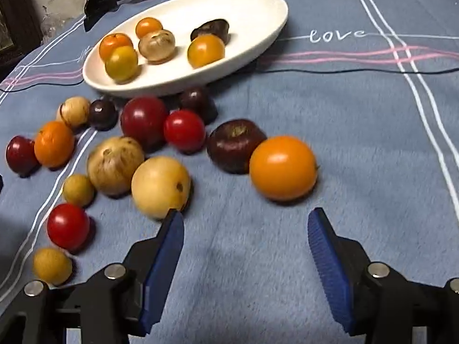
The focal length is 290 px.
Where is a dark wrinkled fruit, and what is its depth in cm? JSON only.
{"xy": [218, 27], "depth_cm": 30.3}
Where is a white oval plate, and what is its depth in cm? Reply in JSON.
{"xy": [255, 14], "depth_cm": 34.9}
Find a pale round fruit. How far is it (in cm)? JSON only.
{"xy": [161, 184], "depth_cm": 16.1}
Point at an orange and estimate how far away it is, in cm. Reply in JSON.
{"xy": [283, 164], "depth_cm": 15.1}
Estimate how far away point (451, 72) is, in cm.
21.4
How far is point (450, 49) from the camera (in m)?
0.236
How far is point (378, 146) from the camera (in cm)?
18.4
